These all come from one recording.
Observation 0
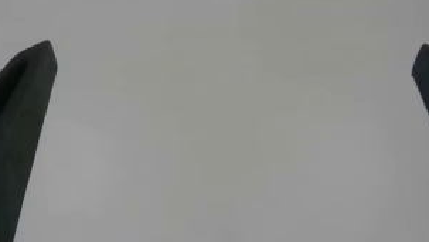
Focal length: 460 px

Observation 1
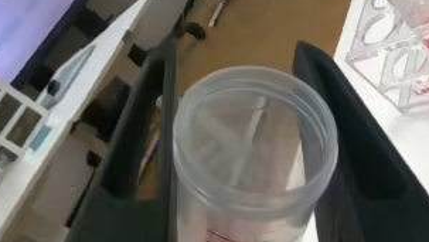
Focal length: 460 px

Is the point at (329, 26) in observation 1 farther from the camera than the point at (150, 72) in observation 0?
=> yes
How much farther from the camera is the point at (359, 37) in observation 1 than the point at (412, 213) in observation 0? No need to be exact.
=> 3 inches
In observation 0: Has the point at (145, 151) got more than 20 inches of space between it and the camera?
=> no
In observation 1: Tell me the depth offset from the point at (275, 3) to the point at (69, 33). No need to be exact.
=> roughly 21 inches
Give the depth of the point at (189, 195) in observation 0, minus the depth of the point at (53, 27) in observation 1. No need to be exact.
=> -102 inches
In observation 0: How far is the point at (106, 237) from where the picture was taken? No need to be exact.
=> roughly 10 inches
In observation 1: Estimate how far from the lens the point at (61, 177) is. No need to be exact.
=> roughly 127 inches
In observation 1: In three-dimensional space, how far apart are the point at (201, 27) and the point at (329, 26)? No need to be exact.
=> roughly 53 inches
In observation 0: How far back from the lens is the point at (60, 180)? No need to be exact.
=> roughly 10 inches
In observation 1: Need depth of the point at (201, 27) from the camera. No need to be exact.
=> roughly 126 inches
